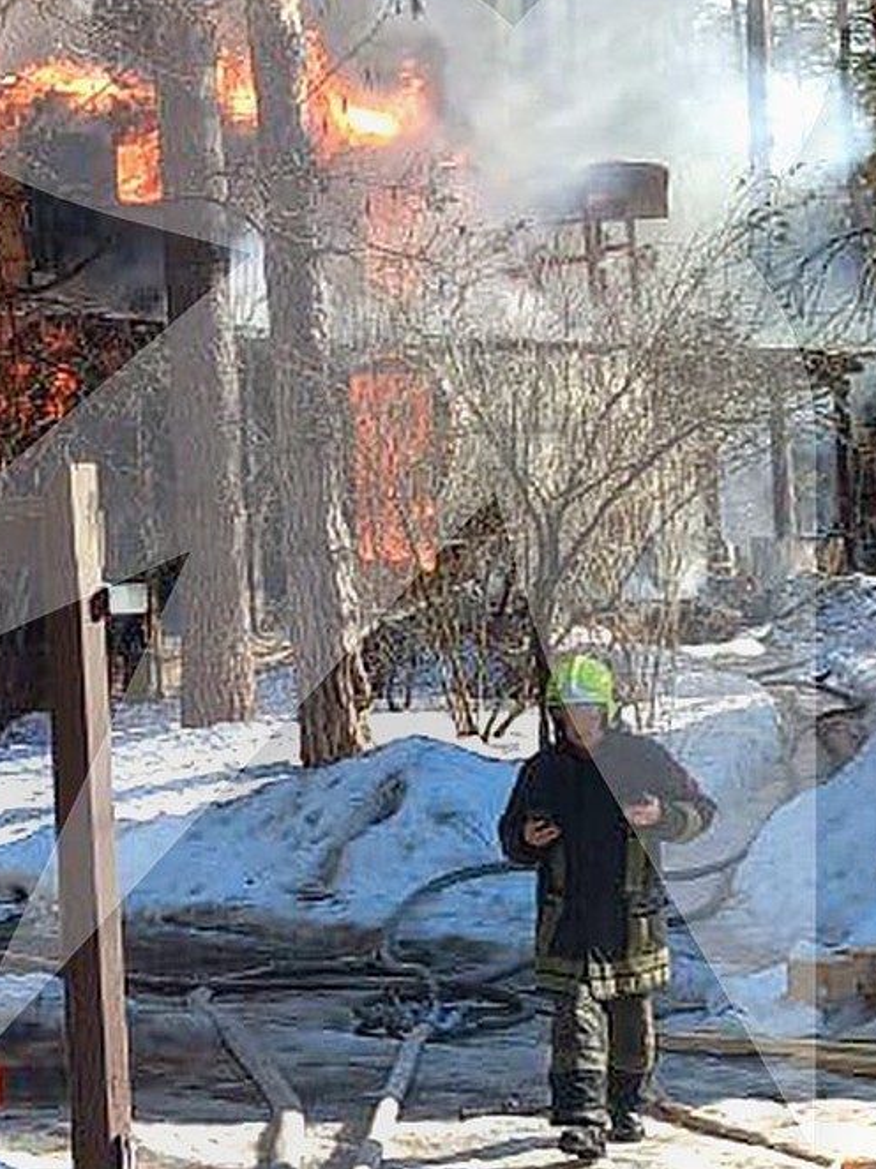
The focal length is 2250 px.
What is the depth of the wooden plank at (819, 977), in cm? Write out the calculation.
Edges: (787, 981), (859, 981)
True size ≈ 30.4 cm
Apparent size = 859 − 787 = 72 px
Depth = focal length × true size ÷ apparent size = 2250 × 30.4 ÷ 72 = 950.0 cm
